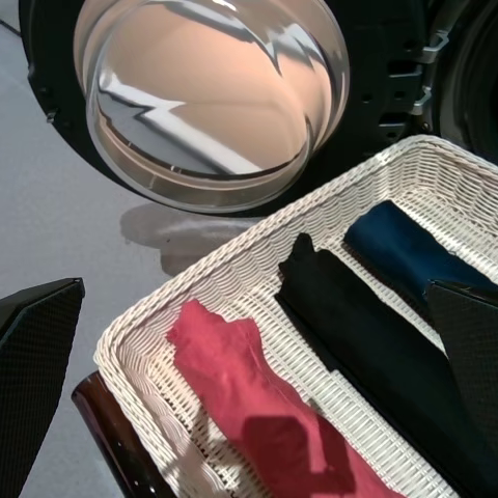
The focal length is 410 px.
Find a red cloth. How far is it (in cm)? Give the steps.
Position in the image: (252, 406)
Edge pixels: (237, 450), (299, 396)
Size in the image = √((299 - 237)² + (450 - 396)²) = 82 px
Real size ≈ 6.7 cm
Distance from the camera = focal length · real size / size in the image = 410 · 6.7 / 82 = 33.5 cm
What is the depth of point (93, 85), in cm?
43.1
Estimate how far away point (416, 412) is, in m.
0.32
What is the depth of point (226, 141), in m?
0.43
